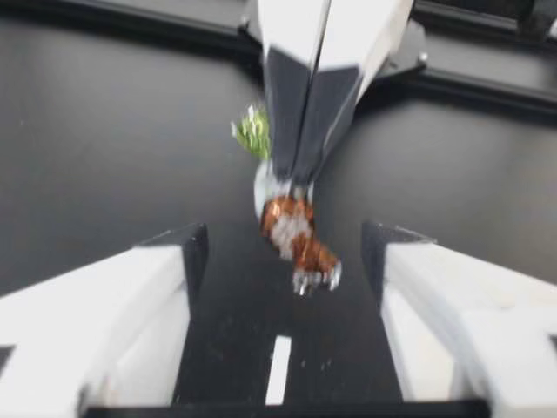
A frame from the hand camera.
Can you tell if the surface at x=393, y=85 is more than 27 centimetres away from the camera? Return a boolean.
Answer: True
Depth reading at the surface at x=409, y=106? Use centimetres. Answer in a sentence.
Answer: The distance between the camera and the surface at x=409, y=106 comes out to 54.4 centimetres.
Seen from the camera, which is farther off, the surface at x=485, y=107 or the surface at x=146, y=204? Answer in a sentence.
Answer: Seen from the camera, of the surface at x=485, y=107 and the surface at x=146, y=204 the further one is the surface at x=485, y=107.
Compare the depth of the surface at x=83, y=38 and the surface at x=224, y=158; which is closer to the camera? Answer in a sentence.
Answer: Between the surface at x=83, y=38 and the surface at x=224, y=158, the lens is nearest to the surface at x=224, y=158.
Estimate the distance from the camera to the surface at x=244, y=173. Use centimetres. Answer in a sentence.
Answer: The surface at x=244, y=173 has a depth from the camera of 43.7 centimetres.
